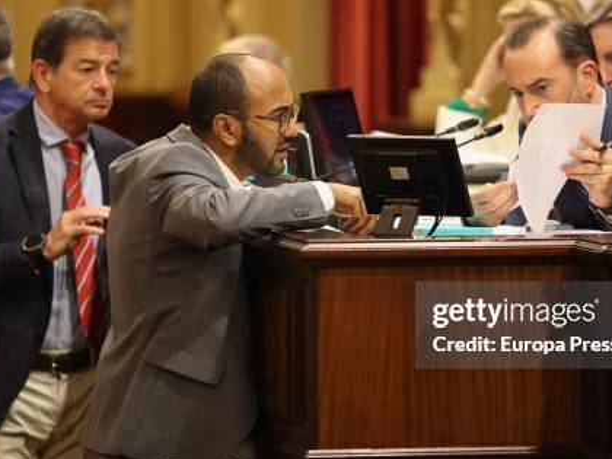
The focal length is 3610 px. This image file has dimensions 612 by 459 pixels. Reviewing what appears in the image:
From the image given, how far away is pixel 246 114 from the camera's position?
24.0ft

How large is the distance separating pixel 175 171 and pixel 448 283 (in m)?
0.64

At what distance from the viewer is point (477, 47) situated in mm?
15720

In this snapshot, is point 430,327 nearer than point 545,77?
Yes

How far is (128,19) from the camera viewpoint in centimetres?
2113

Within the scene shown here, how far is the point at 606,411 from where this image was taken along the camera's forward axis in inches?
275

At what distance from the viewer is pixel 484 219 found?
26.4 feet

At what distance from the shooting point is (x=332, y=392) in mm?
6871

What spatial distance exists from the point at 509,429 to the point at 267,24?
12.5 m

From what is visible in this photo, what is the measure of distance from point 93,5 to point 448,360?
14.4 metres

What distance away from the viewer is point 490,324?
686 centimetres

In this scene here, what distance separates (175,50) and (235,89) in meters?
13.7

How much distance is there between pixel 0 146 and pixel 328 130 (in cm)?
95

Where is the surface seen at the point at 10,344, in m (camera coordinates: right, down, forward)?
(-0.68, 0.26, 8.27)

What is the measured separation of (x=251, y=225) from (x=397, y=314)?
0.34m

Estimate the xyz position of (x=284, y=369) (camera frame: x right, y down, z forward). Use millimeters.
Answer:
(-42, 276, 7130)

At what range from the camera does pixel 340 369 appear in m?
6.86

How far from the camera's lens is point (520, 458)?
6978mm

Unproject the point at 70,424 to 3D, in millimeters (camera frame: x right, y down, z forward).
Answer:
(-549, 456, 8427)

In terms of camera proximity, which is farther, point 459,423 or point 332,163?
point 332,163

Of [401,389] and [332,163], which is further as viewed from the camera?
[332,163]
